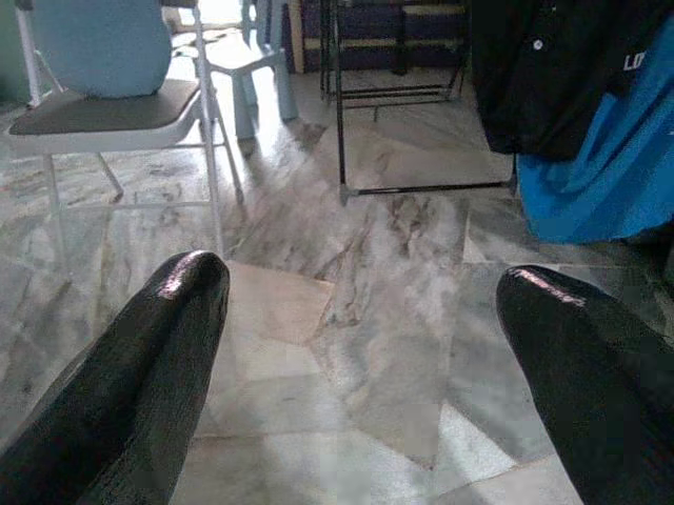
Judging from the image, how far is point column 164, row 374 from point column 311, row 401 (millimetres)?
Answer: 831 mm
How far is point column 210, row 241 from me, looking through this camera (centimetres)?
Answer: 119 cm
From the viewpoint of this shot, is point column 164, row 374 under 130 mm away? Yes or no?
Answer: Yes
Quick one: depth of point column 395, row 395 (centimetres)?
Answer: 86 cm
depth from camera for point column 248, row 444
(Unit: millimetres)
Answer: 789 mm
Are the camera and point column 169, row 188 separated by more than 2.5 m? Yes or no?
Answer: No
